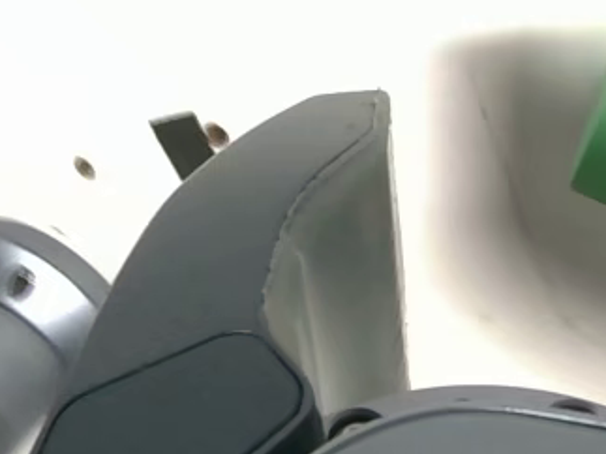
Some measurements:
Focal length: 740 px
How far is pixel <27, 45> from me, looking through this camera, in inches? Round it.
That's 10 in.

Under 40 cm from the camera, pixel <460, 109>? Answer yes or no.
Yes.

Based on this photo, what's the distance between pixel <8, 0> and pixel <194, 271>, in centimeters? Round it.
Close to 19 cm.

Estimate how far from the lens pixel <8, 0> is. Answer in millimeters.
Approximately 241 mm.

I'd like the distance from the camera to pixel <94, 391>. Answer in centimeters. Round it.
Estimated at 8 cm.

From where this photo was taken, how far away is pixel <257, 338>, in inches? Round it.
Its depth is about 3 in.

